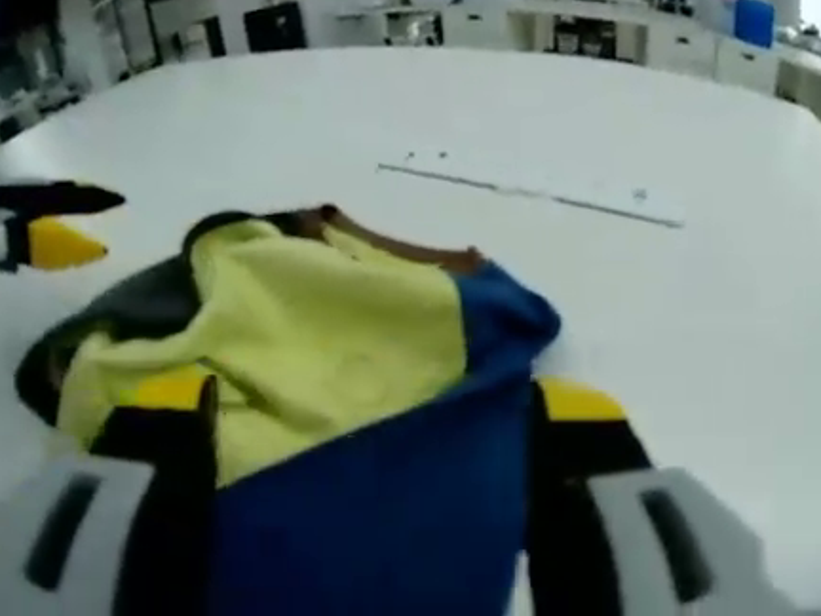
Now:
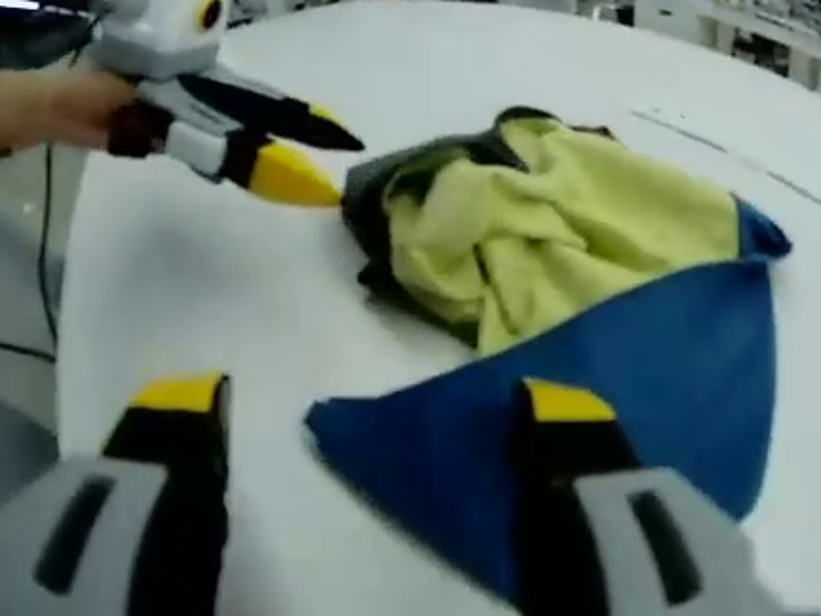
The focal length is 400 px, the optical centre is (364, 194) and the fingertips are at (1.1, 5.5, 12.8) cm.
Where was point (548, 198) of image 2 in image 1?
[186, 359]
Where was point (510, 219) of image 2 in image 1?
[130, 400]
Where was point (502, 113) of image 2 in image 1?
[196, 226]
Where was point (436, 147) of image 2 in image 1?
[89, 315]
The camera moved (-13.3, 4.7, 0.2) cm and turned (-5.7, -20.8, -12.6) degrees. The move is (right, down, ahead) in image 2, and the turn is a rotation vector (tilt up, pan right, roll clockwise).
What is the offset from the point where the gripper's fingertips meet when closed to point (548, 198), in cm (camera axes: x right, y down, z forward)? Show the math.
In image 1: (186, 359)
Lens distortion: too large to triangulate
Depth by eye: about 19.9 cm
Right of the camera: about 9.9 cm
Down from the camera: about 0.2 cm
From the fingertips = (right, down, depth) - fingertips = (9.9, 0.2, 19.9) - (1.1, 5.5, 12.8) = (8.8, -5.3, 7.1) cm
Would closing now pinch that exact spot? no
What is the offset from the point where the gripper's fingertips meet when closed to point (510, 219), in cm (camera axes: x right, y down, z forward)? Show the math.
In image 1: (130, 400)
Lens distortion: too large to triangulate
Depth by eye: about 18.5 cm
Right of the camera: about 7.1 cm
Down from the camera: about 1.2 cm
From the fingertips = (right, down, depth) - fingertips = (7.1, 1.2, 18.5) - (1.1, 5.5, 12.8) = (6.0, -4.3, 5.7) cm
Would closing now pinch that exact spot? no
